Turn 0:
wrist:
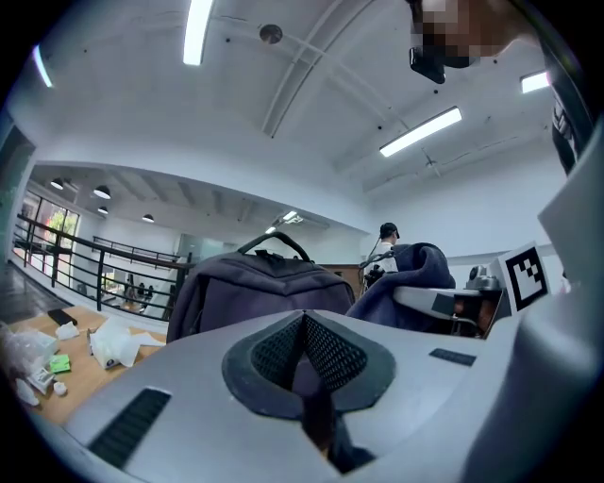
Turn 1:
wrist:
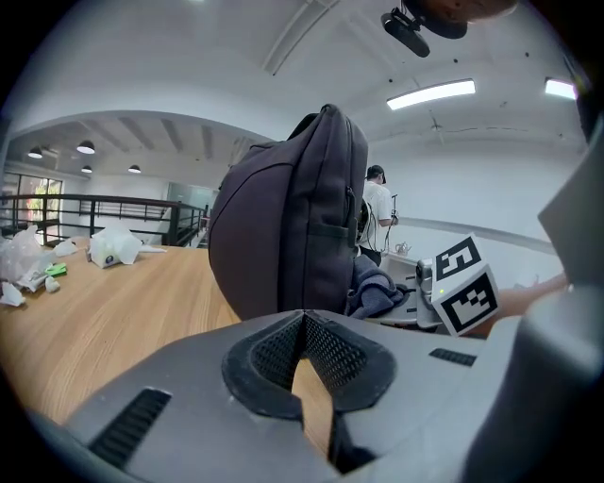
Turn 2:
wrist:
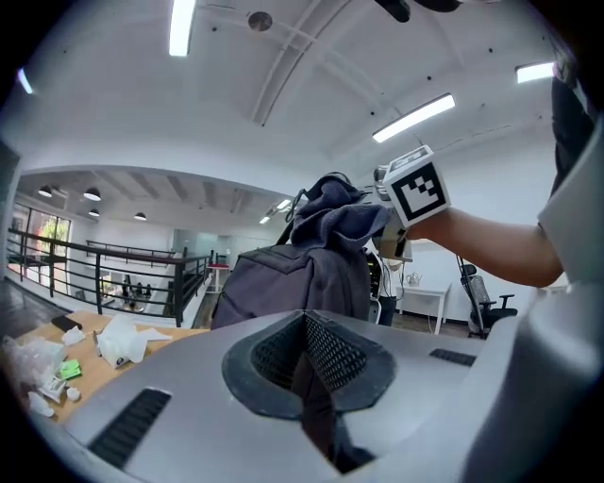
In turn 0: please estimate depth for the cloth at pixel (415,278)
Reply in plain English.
I'd estimate 0.4 feet.
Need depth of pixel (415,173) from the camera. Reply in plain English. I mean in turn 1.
It's about 7.8 feet away.
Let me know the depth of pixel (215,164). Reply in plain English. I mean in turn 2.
Roughly 5.8 feet.
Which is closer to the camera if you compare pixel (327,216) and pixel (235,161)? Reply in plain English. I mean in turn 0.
Closer: pixel (235,161)
